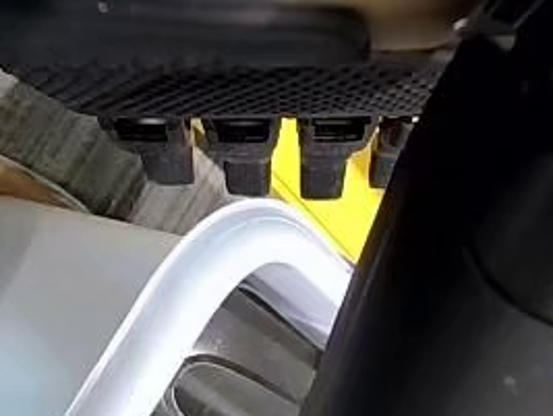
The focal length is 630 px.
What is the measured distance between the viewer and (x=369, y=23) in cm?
6.1

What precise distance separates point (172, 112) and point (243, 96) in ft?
0.04

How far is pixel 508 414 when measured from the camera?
0.07 m

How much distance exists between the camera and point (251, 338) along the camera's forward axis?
1.251 feet

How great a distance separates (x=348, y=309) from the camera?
0.09 m

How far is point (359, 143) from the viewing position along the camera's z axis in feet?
0.45

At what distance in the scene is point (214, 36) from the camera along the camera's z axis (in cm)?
6.2

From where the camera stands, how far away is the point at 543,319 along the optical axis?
6.4cm

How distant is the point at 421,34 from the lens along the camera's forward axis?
6.3 cm

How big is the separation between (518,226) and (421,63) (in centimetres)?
3.3

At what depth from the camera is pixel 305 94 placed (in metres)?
0.10

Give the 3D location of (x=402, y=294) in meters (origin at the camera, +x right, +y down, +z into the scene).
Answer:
(0.015, 0.010, 0.074)

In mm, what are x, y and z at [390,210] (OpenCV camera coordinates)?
(14, 0, 77)

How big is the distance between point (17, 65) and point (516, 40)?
0.181 feet

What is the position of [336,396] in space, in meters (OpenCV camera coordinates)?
(0.009, 0.027, 0.088)
